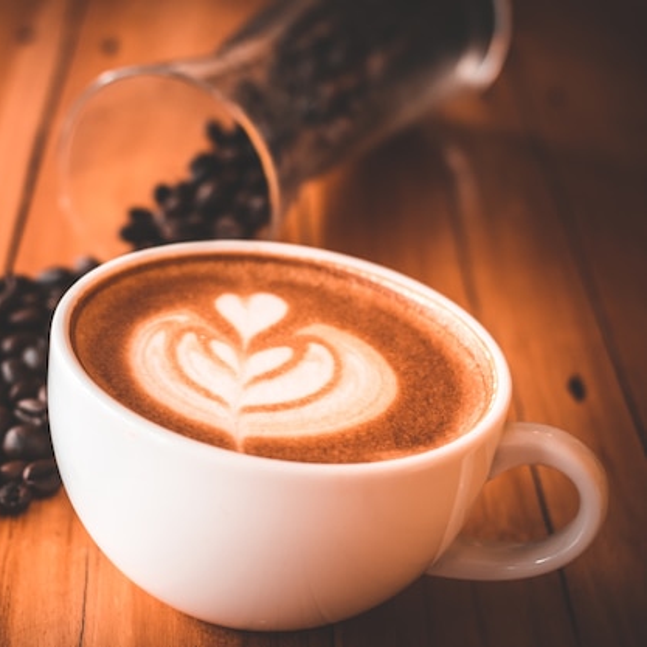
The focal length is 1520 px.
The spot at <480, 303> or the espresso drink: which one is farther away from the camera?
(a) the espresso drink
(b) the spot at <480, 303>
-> (b)
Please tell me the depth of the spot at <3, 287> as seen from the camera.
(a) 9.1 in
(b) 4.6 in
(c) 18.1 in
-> (c)
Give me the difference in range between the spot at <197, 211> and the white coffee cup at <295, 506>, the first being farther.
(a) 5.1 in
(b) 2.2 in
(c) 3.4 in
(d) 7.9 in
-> (d)
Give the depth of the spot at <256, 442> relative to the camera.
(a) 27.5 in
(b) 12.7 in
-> (b)
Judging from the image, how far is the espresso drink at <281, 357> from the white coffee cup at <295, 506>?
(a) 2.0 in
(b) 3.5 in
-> (a)
